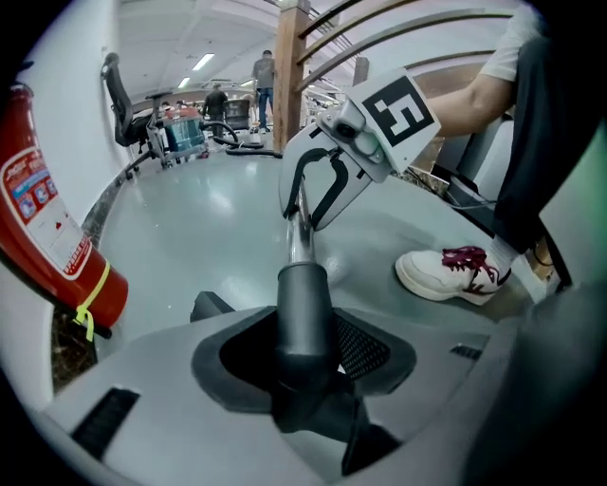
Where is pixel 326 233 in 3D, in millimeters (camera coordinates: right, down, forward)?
(56, -17, 344)

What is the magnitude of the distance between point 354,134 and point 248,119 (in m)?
3.440

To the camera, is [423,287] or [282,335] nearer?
[282,335]

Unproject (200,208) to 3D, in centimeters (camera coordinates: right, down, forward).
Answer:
(-33.0, -10.1, 39.6)

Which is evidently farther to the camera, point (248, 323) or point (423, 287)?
point (423, 287)

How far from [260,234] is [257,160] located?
723mm

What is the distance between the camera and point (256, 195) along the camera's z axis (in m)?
0.468

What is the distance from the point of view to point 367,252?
0.305 metres

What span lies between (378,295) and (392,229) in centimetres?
23.3

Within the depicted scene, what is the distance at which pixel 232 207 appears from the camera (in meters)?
0.405

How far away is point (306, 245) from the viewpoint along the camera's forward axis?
12.2cm

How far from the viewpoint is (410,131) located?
97mm

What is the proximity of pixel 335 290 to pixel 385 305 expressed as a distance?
3.70 inches

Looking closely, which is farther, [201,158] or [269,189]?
[201,158]

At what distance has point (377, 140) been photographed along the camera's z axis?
0.125m

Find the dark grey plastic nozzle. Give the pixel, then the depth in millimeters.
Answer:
(304, 312), 83 millimeters

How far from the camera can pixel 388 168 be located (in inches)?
5.82

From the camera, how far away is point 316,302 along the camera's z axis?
89mm
